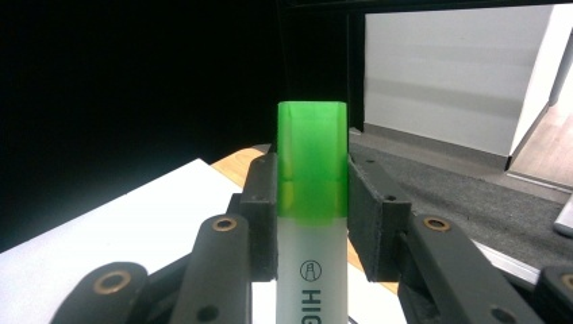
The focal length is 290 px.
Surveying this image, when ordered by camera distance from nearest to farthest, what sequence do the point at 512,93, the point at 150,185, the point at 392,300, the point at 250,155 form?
1. the point at 392,300
2. the point at 150,185
3. the point at 250,155
4. the point at 512,93

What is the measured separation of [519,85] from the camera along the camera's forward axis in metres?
1.188

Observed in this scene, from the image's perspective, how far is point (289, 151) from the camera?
0.310ft

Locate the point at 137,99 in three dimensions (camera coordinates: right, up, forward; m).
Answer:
(-0.344, 0.144, 0.677)

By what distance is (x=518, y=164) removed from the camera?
140.1 centimetres

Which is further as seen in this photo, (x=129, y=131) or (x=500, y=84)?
(x=500, y=84)

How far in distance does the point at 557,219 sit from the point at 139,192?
1.348 metres

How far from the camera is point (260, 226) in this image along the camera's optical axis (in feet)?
0.247

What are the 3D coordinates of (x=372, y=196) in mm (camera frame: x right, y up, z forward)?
(23, -9, 77)

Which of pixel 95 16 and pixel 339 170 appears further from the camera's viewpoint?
pixel 95 16

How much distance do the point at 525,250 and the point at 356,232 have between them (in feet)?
4.115

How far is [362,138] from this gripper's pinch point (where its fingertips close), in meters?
1.780

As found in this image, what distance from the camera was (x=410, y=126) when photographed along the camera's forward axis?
1639 millimetres

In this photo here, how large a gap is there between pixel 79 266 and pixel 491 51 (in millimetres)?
1502

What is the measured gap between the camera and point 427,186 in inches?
53.51

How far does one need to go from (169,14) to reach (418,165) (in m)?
1.315

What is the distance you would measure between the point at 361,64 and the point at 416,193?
31.44 inches

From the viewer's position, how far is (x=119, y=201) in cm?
41.7

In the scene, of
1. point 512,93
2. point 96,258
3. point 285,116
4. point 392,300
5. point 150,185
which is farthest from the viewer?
point 512,93

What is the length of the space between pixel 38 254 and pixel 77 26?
426 millimetres

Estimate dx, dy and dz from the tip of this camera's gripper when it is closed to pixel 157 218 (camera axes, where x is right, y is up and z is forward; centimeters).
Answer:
(-17.3, -6.6, 26.3)

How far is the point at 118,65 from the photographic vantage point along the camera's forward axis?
2.046 ft

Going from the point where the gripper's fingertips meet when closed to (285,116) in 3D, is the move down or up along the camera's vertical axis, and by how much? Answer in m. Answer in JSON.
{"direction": "up", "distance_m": 0.021}

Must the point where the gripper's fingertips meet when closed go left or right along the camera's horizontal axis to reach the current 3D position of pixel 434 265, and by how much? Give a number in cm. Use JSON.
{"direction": "right", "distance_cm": 2.0}

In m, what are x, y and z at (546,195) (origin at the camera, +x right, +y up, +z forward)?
(1.081, -0.139, 1.209)

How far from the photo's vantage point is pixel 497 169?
1.389 metres

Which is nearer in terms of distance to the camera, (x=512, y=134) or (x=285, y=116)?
(x=285, y=116)
